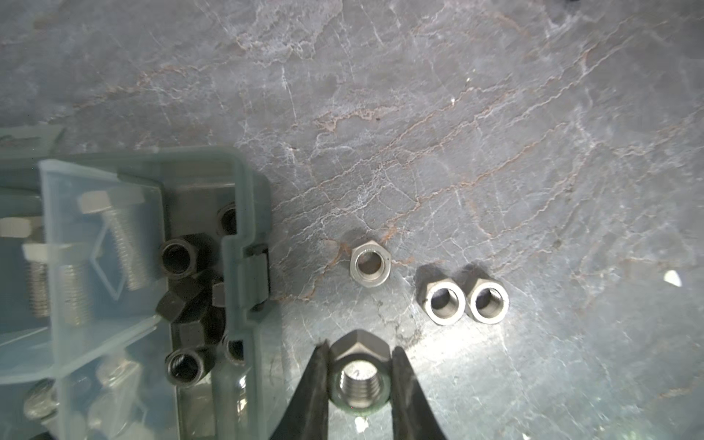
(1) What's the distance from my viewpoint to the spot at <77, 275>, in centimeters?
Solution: About 9.4 centimeters.
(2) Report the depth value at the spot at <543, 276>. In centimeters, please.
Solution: The camera is 15.6 centimeters from the spot at <543, 276>.
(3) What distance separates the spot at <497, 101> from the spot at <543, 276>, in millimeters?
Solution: Best guess: 108 millimeters.
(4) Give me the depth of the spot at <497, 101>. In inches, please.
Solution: Estimated at 6.1 inches.
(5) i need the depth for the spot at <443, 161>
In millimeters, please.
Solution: I'd estimate 153 millimeters.
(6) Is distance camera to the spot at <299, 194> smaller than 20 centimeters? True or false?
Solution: true
